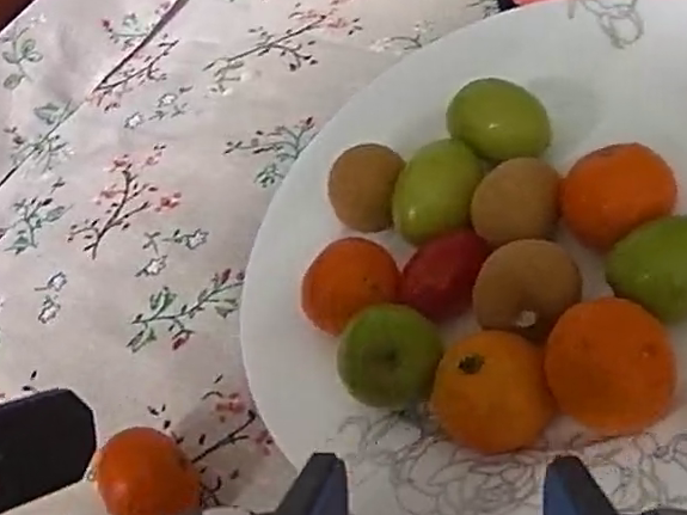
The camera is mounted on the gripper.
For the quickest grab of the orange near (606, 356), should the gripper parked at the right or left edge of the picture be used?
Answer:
right
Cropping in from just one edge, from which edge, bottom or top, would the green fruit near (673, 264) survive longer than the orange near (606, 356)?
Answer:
bottom
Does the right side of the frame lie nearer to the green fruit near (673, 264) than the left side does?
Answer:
yes
